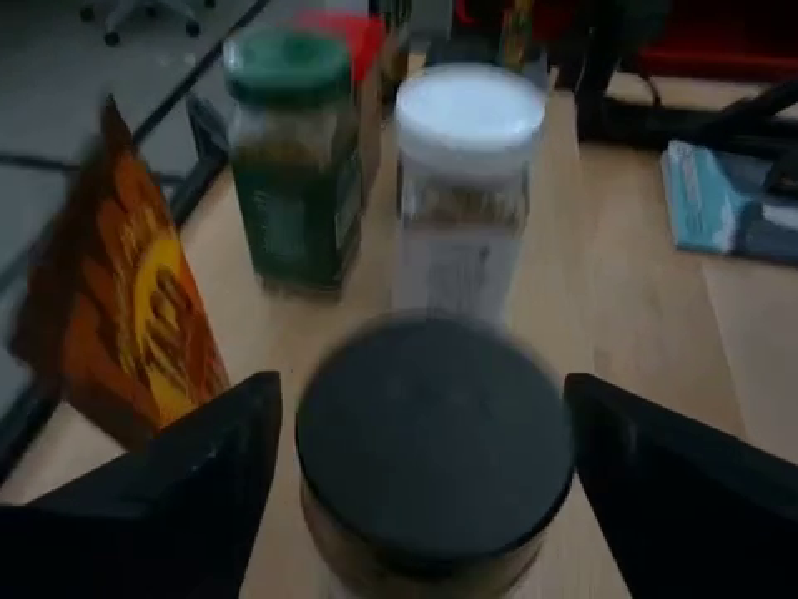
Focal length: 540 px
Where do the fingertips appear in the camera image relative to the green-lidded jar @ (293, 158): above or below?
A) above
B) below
B)
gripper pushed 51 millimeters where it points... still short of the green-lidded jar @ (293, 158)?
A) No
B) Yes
B)
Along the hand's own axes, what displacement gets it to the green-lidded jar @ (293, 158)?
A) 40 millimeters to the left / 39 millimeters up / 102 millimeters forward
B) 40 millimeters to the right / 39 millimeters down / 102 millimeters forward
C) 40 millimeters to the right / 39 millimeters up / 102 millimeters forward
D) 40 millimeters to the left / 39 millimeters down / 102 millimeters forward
A)
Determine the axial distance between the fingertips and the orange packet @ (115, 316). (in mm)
14 millimeters.
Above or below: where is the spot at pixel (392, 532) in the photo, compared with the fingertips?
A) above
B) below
B)
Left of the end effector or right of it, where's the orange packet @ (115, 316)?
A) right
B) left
B)
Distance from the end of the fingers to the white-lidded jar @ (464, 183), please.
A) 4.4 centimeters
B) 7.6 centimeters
B)
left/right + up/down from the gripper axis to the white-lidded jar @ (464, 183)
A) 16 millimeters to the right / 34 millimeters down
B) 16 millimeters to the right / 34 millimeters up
B)
